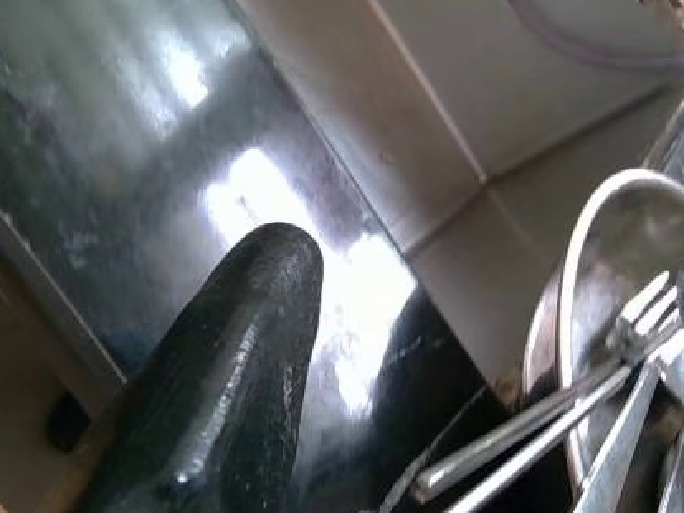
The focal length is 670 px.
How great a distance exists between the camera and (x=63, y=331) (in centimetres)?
11.5

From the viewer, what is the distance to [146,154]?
134mm

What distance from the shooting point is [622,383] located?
18.8 cm

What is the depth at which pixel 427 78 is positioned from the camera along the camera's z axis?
62.6cm

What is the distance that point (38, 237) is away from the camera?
0.378 feet

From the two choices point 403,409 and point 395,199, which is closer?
point 403,409

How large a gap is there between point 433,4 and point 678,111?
27.8 centimetres

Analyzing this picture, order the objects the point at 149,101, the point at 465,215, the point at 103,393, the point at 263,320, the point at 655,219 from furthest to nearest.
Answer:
the point at 465,215 → the point at 655,219 → the point at 149,101 → the point at 103,393 → the point at 263,320

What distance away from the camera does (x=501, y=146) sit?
2.013 ft

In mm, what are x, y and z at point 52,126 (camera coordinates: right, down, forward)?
(-52, -23, 123)

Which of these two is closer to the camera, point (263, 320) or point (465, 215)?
point (263, 320)

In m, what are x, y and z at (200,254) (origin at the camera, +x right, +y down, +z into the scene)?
(-0.028, -0.001, 0.134)

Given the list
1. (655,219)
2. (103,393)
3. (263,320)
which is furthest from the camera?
(655,219)

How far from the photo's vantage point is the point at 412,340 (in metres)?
0.161

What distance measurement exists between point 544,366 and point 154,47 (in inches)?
4.84

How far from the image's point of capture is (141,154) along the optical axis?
13.3 cm

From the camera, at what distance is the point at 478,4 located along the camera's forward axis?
0.562m

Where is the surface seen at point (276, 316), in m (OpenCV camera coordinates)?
(-0.007, 0.007, 0.078)

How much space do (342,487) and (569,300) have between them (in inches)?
3.03

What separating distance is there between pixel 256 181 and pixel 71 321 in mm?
51

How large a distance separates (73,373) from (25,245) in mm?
23

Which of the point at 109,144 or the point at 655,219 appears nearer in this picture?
the point at 109,144

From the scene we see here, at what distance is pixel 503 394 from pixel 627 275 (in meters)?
0.088
